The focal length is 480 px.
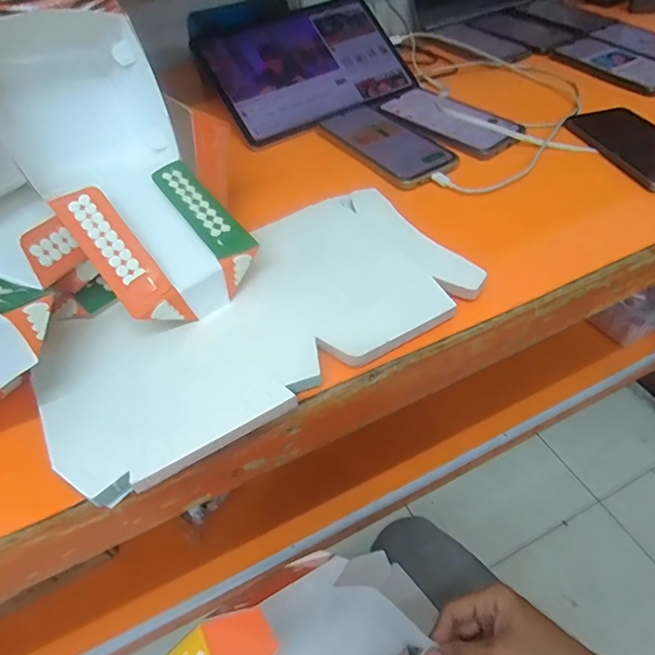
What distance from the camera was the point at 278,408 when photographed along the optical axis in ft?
1.010

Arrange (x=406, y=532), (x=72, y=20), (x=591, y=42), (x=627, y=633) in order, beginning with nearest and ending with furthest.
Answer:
(x=72, y=20)
(x=406, y=532)
(x=591, y=42)
(x=627, y=633)

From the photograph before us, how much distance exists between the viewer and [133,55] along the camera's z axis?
0.379 meters

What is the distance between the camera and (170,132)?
0.396 m

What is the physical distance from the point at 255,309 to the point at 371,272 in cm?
9.7

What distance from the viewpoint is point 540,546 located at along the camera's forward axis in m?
0.994

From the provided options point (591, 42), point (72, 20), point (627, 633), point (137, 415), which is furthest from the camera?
point (627, 633)

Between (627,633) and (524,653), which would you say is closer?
(524,653)

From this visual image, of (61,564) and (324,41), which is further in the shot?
(324,41)

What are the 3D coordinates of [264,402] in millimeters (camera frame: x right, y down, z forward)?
(-41, 49, 308)

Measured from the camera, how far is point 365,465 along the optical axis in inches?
41.06

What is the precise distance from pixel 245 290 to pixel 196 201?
7.9cm

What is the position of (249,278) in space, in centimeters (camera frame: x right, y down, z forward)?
(-6.2, -3.9, 38.4)

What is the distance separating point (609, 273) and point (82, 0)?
0.529 m

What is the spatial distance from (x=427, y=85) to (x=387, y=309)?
0.415 metres

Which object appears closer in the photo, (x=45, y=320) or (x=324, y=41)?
(x=45, y=320)

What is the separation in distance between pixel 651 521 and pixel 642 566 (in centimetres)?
10.4

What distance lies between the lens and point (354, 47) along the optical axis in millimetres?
620

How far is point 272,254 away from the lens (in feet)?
1.307

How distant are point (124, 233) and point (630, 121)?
534mm

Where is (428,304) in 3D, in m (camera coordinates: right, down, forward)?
(0.076, -0.017, 0.359)

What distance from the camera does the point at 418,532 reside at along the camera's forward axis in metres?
0.570

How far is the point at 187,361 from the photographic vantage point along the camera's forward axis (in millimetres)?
339
